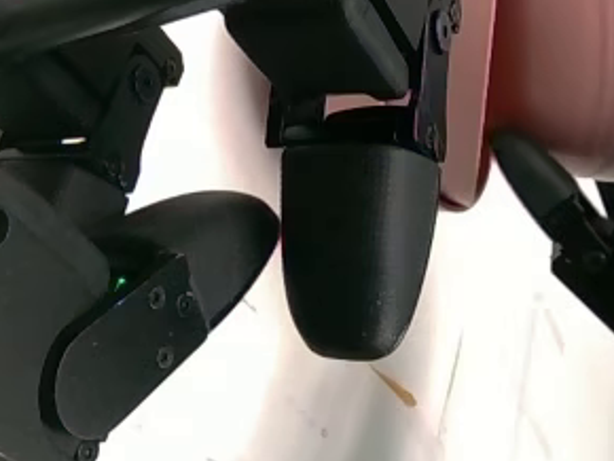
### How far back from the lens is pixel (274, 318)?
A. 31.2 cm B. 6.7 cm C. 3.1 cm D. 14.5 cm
A

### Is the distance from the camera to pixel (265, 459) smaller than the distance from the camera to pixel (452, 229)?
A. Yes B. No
A

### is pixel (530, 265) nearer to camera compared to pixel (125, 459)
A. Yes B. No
B

